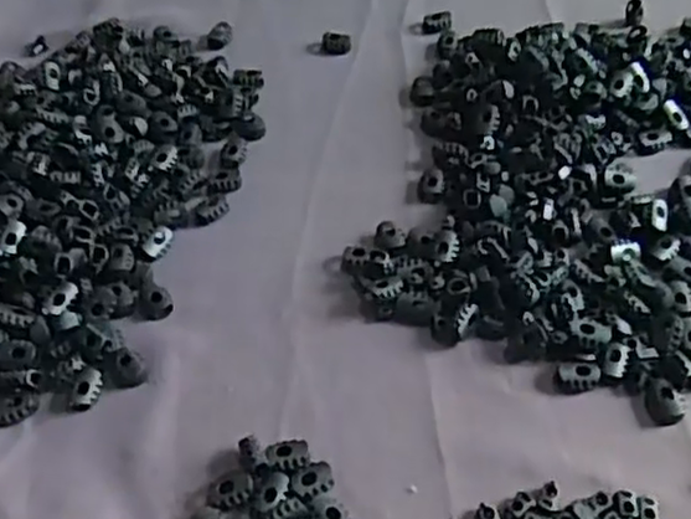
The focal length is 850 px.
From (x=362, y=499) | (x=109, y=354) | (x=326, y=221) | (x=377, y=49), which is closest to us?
(x=362, y=499)

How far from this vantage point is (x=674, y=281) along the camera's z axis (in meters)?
0.487

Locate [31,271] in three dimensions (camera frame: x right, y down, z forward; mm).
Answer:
(-179, 7, 485)

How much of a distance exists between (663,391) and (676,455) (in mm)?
33

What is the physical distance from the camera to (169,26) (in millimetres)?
664

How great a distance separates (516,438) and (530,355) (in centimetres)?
4.9

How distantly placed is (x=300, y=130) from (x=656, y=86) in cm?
24.4

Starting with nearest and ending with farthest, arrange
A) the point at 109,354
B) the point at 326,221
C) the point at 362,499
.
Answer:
the point at 362,499 < the point at 109,354 < the point at 326,221

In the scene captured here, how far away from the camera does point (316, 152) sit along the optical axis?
0.574 m

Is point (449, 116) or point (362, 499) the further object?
point (449, 116)

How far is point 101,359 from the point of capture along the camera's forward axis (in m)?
0.464

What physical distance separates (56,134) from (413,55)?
0.265 metres

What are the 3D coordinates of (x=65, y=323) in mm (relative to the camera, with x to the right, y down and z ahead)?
(-157, 36, 475)

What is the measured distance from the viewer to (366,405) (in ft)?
1.481

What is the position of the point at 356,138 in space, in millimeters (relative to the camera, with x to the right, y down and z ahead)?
(8, -83, 583)

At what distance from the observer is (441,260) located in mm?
493

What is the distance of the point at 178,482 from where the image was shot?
42.7cm

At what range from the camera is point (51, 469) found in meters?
0.432

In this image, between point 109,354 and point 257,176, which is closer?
point 109,354

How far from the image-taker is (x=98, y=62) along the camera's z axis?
1.979 ft

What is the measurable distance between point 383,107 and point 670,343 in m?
0.257

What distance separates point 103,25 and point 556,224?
0.383 meters

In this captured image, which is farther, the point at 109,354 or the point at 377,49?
the point at 377,49
